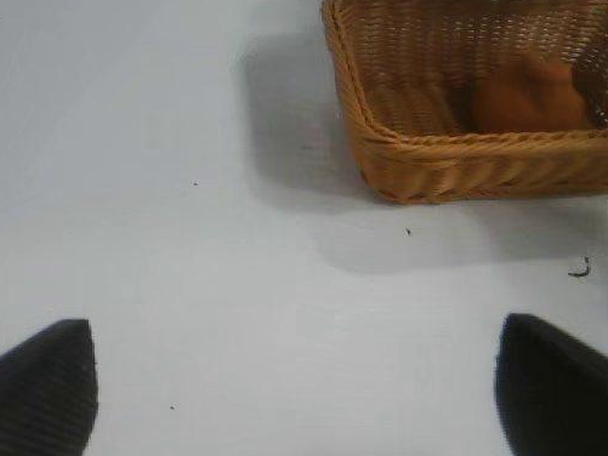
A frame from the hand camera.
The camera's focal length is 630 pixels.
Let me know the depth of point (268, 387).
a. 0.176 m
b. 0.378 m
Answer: b.
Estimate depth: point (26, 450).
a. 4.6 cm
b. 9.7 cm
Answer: b.
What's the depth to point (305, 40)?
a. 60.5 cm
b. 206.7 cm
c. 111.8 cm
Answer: a.
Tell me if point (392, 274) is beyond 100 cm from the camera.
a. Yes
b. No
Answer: b.
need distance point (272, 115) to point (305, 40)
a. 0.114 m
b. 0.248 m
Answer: a.
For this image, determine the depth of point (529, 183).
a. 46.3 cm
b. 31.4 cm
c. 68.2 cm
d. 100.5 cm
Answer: a.
